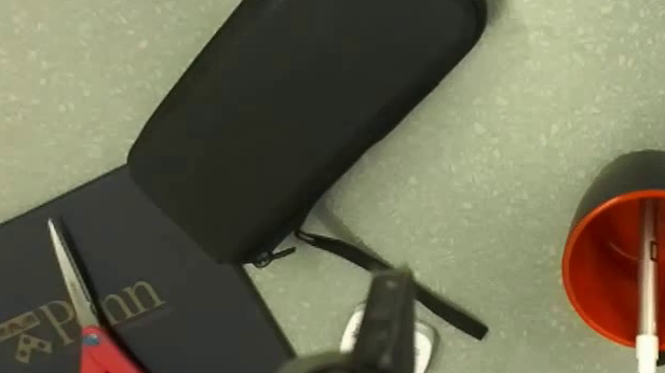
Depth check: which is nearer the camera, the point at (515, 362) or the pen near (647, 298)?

The pen near (647, 298).

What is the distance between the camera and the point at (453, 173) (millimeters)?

476 mm.

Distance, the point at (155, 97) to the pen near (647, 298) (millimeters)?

324 mm.

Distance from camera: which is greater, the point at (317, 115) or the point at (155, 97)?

The point at (155, 97).

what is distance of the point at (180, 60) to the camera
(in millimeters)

510 mm.

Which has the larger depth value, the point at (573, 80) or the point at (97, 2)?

The point at (97, 2).

